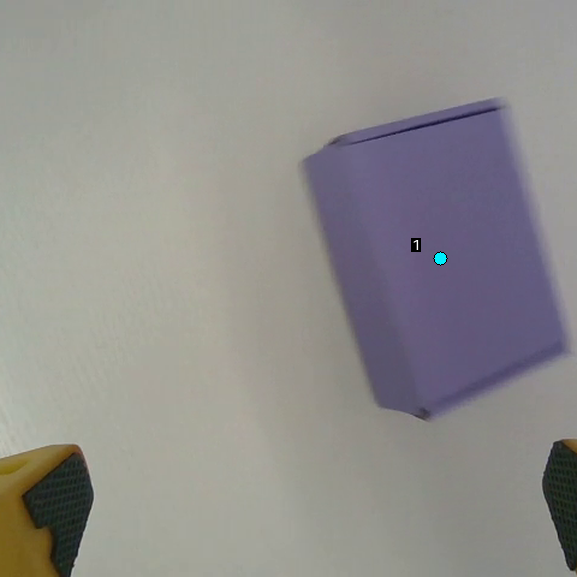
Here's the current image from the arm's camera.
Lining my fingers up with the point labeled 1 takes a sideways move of 5.7cm to the right.
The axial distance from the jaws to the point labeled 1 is 13.5cm.
